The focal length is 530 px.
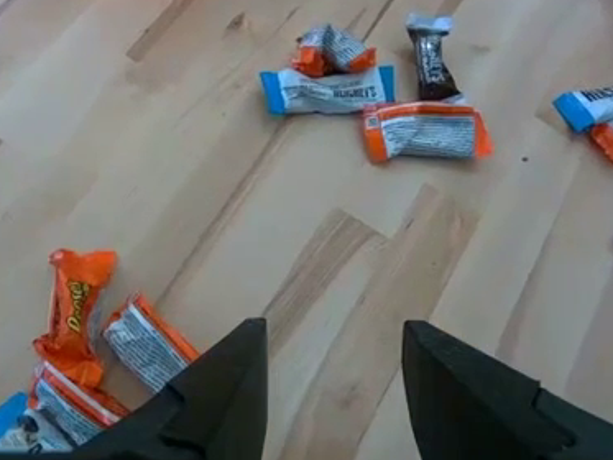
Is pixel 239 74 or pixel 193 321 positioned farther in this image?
pixel 239 74

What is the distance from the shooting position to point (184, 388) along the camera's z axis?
0.239 ft

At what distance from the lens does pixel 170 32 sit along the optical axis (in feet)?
1.224

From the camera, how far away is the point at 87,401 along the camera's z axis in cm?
26.0

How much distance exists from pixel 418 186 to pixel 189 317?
169mm

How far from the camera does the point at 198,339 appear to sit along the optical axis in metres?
0.302

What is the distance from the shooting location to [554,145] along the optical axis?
37.9cm

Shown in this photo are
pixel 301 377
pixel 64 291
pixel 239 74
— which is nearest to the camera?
pixel 64 291

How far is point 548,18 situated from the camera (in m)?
0.420

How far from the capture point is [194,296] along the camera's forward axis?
0.310 metres

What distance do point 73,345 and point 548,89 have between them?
1.185ft

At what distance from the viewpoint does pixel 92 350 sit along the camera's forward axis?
281 mm

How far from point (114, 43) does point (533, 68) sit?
0.302m

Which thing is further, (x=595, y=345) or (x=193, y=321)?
(x=595, y=345)

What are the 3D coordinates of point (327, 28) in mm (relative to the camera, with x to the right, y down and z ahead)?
(14, -134, 360)

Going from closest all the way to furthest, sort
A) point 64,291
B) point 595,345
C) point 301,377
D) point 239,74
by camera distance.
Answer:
point 64,291 < point 301,377 < point 595,345 < point 239,74

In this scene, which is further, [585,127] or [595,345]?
[585,127]

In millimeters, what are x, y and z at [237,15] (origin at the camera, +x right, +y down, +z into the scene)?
(-50, -154, 385)

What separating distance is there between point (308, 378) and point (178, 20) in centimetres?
26.1

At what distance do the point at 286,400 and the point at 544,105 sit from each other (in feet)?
0.906

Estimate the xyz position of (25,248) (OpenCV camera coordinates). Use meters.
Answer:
(-0.166, 0.011, 0.307)

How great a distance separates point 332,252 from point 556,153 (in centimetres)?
17.7

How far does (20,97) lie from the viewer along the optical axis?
1.120 ft
